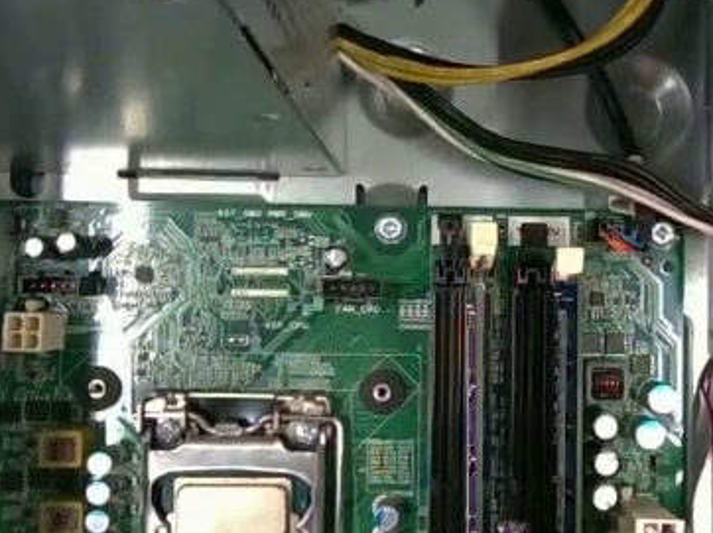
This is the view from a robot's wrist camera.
(1) How far away does point (489,18) sit from the point where this was shot? Give it in mm.
Solution: 218 millimetres
(2) Depth estimate for point (215,244), please. Give it in mm.
Solution: 212 millimetres
(3) what's the real distance point (694,439) to point (666,457)
Give it in mm.
Solution: 16 millimetres
(4) Please report the distance between the lens and point (666,457). Give it in mm.
Solution: 195 millimetres
(5) Tell me how far into the scene point (526,156) sits, measured from the camera. Give it in mm.
Solution: 202 millimetres
(6) what is distance of point (172,85) to the camera
Give it in mm.
Solution: 124 millimetres
(7) How far from the camera would you say point (694,439) is? Give it in mm.
Solution: 205 millimetres
(8) From the camera, how far is point (36,392)? Give it in mm.
Solution: 214 millimetres
